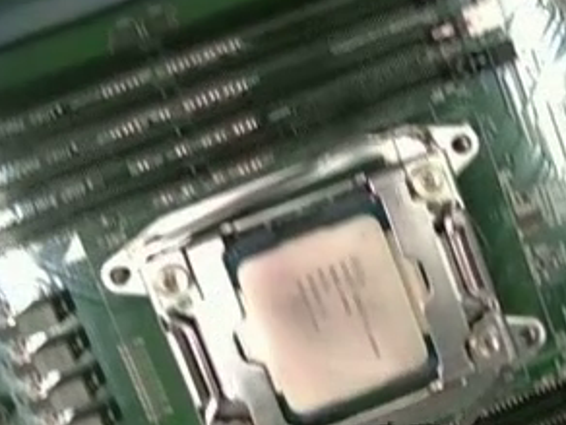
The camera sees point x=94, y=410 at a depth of 20.5 cm.
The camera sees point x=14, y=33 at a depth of 19.1 cm.
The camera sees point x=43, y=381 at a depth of 20.5 cm.
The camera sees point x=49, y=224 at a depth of 20.0 cm.
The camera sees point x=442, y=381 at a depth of 20.2 cm.
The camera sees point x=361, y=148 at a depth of 19.7 cm.
